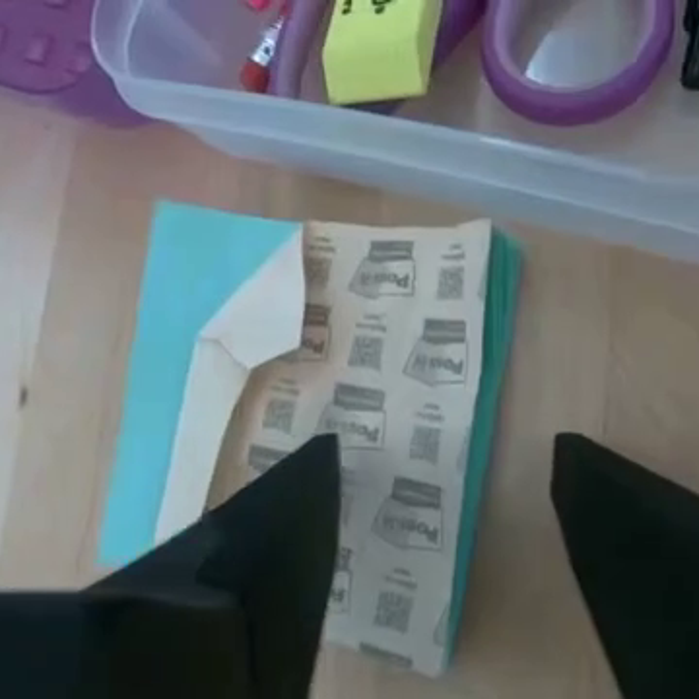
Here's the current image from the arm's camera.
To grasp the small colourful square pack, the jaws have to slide left.
